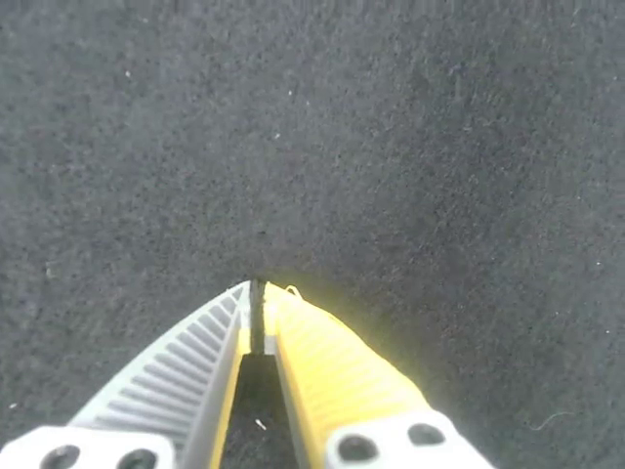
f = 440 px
1. Which of these two is further from the camera: the point at <54, 337>, the point at <443, 110>? Reply in plain English.
I think the point at <443, 110>.
2. Which of these two is further from the camera: the point at <438, 296>, the point at <140, 62>? Reply in plain English.
I think the point at <438, 296>.
3. Which of these two is further from the camera: the point at <361, 285>, the point at <22, 394>? Reply in plain English.
I think the point at <361, 285>.
4. how about the point at <416, 318>, is it farther than 26 centimeters from the camera
Answer yes or no.
No.
5. How long would a straight line from the point at <22, 394> to the point at <443, 110> be? Reply in plain English.
approx 15.3 centimeters
6. Next, the distance between the point at <361, 285> and the point at <140, 62>. Reply in plain English.
Just about 9.6 centimeters.
